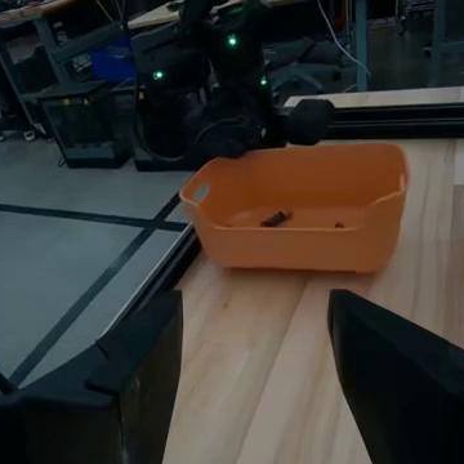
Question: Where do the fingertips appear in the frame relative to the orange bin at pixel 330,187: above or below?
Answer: The fingertips appear below the orange bin at pixel 330,187 in the frame.

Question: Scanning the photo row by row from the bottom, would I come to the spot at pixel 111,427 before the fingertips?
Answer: Yes.

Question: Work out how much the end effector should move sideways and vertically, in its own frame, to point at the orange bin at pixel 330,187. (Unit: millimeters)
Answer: Shift 109 mm to the right and 45 mm down.

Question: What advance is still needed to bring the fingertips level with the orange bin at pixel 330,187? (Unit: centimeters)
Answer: Looks like 32.7 cm.

